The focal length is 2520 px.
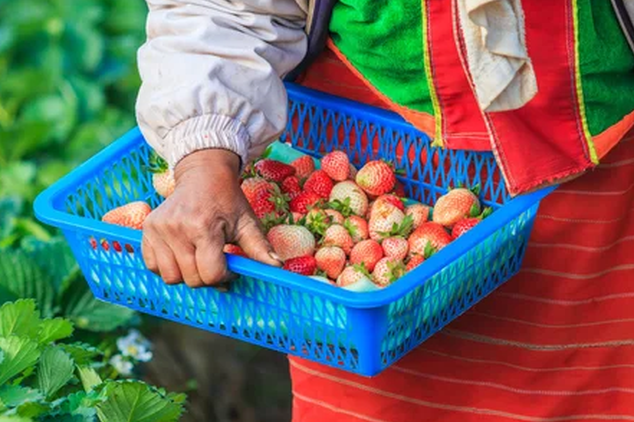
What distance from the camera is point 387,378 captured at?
14.8ft

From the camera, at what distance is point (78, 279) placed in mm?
5882

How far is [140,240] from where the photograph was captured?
375cm

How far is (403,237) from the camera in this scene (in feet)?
13.9

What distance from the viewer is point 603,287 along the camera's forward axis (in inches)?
174

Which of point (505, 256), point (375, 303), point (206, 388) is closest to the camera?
point (375, 303)

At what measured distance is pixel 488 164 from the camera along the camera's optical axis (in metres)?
4.32

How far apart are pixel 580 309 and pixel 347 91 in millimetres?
575

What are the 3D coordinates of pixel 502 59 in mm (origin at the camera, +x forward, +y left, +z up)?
(3680, -271, 221)

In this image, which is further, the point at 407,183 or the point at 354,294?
the point at 407,183

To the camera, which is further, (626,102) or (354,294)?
(626,102)

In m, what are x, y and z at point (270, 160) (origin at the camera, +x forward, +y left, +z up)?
(4.57, 0.08, 0.09)

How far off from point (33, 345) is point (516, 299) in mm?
1002

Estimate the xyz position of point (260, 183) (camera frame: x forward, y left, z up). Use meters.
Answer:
(4.41, 0.10, 0.05)

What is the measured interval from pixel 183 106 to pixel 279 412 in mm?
2679

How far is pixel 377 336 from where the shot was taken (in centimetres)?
354

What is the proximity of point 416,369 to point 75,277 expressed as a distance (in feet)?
4.98

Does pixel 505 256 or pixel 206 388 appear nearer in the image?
pixel 505 256

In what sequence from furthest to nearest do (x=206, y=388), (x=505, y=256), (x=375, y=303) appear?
(x=206, y=388), (x=505, y=256), (x=375, y=303)

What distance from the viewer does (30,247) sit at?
233 inches

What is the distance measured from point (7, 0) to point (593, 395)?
18.4ft

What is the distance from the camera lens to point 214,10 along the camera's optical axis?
399 cm

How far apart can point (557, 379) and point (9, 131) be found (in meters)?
3.82
